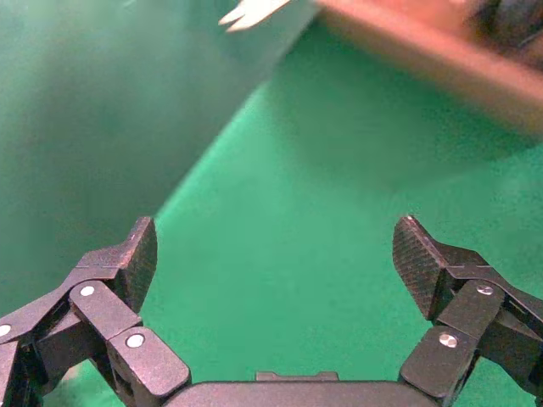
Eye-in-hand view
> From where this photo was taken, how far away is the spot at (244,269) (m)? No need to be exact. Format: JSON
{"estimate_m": 0.31}
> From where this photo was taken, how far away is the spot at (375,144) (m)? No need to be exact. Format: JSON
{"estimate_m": 0.28}
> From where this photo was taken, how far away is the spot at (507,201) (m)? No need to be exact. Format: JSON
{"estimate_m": 0.24}
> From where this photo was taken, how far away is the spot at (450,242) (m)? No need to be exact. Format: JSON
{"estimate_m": 0.25}
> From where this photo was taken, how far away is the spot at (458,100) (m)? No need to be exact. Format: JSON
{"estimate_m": 0.26}
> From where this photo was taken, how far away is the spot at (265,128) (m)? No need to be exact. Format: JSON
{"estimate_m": 0.32}
